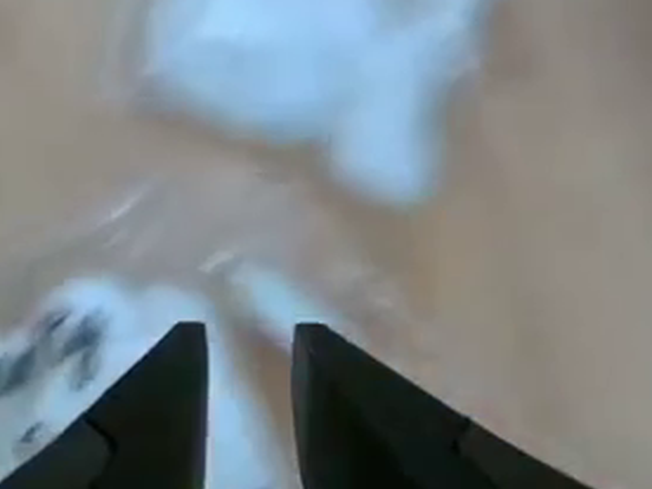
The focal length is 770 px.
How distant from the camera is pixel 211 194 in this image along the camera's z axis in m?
0.21

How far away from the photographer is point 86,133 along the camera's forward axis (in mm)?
208

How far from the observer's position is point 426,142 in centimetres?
22.2

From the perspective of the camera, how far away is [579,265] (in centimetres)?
24.1

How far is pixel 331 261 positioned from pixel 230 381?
0.04 meters

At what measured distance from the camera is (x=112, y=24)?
212 millimetres

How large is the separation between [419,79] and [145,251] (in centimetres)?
8.9

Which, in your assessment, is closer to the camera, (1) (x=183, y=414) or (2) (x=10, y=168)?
(1) (x=183, y=414)

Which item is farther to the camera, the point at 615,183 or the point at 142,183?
the point at 615,183

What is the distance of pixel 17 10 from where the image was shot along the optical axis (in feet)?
0.67

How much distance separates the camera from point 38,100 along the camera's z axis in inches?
8.06

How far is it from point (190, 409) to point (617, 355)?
19.1 centimetres

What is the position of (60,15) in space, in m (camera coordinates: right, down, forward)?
(-0.075, -0.066, 0.208)

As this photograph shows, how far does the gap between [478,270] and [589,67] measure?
2.80 inches

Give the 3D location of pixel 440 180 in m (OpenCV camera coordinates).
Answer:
(0.032, -0.019, 0.232)

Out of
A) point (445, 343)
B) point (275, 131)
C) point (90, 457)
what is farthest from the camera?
point (445, 343)

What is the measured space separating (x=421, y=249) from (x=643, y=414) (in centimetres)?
8.0

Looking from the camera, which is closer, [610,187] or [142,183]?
[142,183]

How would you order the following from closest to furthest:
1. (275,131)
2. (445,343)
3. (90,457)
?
(90,457) → (275,131) → (445,343)

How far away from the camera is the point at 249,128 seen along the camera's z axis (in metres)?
0.20

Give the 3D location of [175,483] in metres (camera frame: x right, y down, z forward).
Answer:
(-0.013, 0.020, 0.064)

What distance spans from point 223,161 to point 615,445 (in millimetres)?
138

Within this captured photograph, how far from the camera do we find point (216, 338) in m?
0.21
